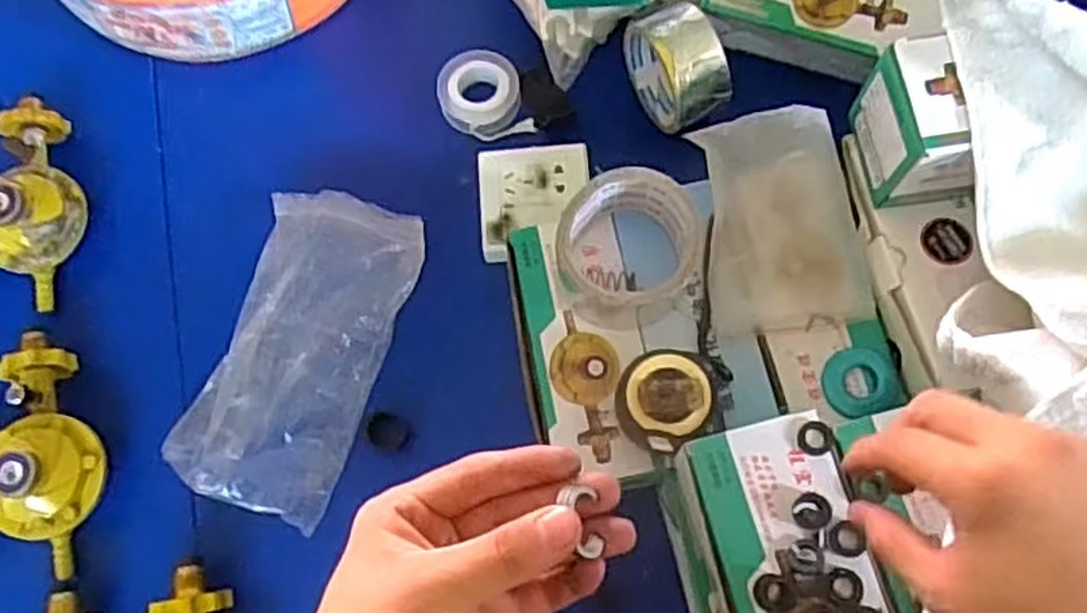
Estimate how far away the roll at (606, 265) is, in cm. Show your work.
Edge pixels: (629, 166), (629, 329)
True span: about 10.4 cm
Span in the image = 329 - 166 = 163 px
Focal length: about 840 px
Depth = focal length * true span / span in the image = 840 * 10.4 / 163 = 53.6 cm
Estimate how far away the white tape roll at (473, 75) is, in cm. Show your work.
Edge pixels: (465, 51), (496, 140)
True span: about 7.6 cm
Span in the image = sqrt((496 - 465)^2 + (140 - 51)^2) = 94 px
Depth = focal length * true span / span in the image = 840 * 7.6 / 94 = 67.9 cm
